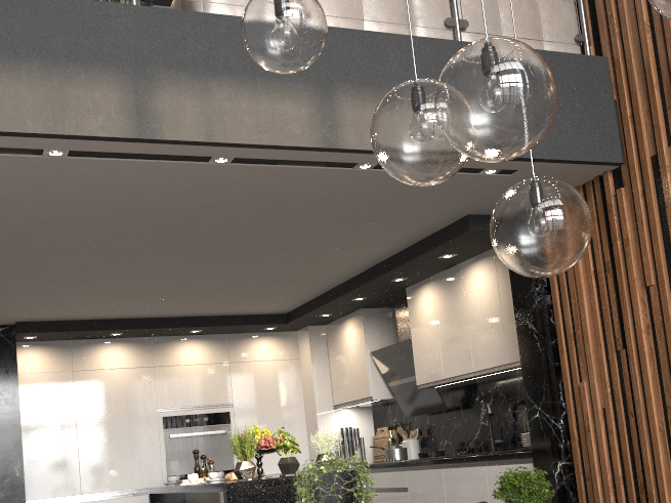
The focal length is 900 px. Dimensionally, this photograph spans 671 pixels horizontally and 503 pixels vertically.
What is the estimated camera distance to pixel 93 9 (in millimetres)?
3922

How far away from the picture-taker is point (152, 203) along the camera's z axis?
4.75 meters

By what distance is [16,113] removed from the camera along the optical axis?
12.1ft

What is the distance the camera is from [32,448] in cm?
777

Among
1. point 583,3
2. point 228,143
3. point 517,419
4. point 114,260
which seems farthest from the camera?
point 517,419

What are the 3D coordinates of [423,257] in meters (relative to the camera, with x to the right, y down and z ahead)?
(0.61, 0.05, 6.26)

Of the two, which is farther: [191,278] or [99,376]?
[99,376]

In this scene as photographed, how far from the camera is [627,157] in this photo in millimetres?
4918

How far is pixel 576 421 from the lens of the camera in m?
5.24

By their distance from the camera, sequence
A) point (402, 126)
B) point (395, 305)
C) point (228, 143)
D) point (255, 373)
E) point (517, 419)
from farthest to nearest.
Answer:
point (255, 373), point (395, 305), point (517, 419), point (228, 143), point (402, 126)

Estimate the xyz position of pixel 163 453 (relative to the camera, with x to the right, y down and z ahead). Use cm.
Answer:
(-160, 187, 820)

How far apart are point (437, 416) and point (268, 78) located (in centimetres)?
428

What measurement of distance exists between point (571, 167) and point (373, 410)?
4.48 m

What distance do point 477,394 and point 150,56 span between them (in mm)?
4159

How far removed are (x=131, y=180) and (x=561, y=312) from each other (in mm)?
2648

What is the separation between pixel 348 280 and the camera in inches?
286

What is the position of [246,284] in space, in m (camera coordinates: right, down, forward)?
(-0.70, 0.26, 7.02)

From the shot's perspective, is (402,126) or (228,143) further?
(228,143)

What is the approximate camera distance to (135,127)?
386 centimetres

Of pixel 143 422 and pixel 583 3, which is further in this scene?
pixel 143 422

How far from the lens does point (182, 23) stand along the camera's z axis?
407cm

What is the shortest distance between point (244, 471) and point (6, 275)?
2.07 meters

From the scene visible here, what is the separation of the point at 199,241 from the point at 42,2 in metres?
2.04
